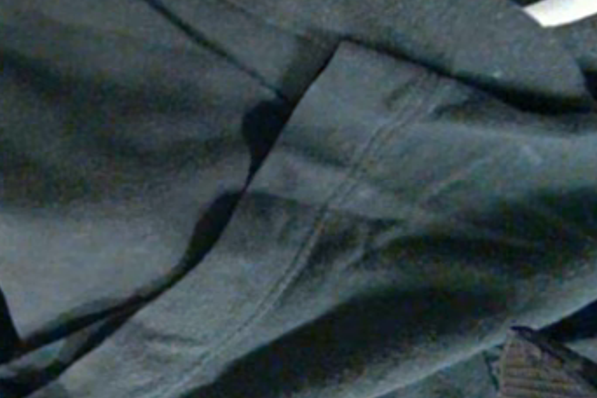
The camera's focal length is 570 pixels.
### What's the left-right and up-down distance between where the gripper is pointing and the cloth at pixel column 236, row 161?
0.3 cm to the right, 0.8 cm up

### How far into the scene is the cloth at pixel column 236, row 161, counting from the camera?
14.4 cm

